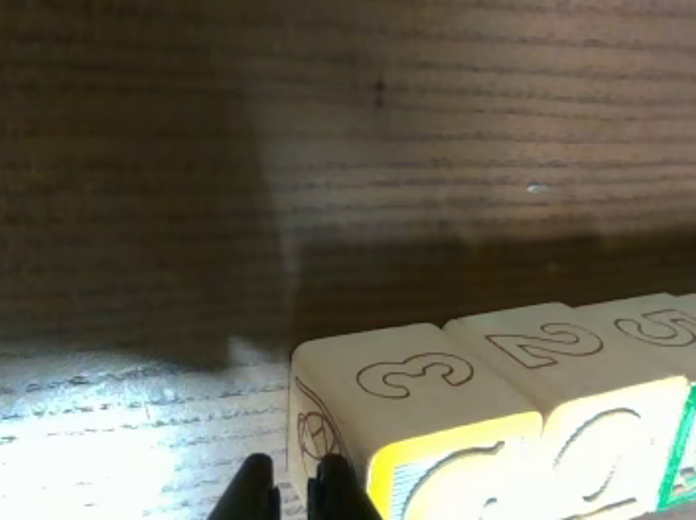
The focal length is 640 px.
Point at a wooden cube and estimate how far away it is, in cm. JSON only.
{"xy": [606, 394], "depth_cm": 10.1}
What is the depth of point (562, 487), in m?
0.104
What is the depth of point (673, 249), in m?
0.137
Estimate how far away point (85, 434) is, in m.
0.103
